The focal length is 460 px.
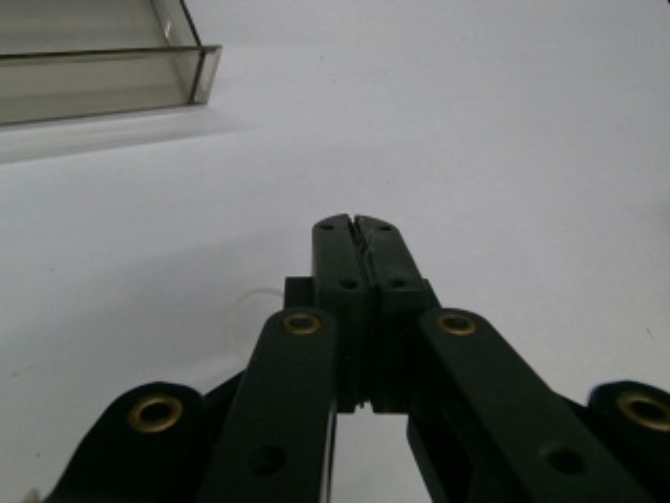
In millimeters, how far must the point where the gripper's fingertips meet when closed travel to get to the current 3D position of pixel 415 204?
92

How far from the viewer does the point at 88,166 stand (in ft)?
0.479

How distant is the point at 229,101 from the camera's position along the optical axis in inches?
7.01

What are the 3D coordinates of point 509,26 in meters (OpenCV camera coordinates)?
(0.109, -0.141, 0.286)

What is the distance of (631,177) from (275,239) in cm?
23.1

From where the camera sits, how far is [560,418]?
0.057 m

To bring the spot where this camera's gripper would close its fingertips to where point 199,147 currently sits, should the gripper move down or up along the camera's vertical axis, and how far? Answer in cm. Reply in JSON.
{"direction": "up", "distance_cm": 4.0}

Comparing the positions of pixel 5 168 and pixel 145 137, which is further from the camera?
pixel 145 137

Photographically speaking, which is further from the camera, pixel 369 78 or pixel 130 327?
pixel 369 78

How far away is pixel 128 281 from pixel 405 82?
0.160 meters

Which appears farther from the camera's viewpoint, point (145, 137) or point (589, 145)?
point (589, 145)

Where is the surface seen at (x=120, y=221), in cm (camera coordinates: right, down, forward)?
(-6.9, -1.0, 14.3)

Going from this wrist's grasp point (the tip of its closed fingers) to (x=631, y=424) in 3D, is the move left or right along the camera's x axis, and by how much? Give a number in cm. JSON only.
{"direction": "right", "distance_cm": 3.2}

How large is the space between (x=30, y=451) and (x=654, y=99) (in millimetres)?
406

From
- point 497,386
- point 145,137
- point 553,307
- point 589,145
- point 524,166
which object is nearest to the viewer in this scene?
point 497,386

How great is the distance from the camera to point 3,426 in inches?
4.39

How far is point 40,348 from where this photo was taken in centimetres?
12.1

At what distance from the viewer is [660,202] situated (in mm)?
278

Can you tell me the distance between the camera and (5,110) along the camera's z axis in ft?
0.441

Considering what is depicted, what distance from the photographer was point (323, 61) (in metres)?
0.207

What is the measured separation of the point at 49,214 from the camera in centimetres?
13.6

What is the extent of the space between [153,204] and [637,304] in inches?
9.11

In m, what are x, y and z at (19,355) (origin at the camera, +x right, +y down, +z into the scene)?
(-0.085, 0.028, 0.119)

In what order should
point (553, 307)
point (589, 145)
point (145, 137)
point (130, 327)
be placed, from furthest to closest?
point (589, 145) → point (553, 307) → point (145, 137) → point (130, 327)

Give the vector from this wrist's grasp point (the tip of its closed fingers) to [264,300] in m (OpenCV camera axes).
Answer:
(-0.030, 0.015, 0.041)

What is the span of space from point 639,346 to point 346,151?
167mm

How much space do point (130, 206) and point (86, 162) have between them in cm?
2.1
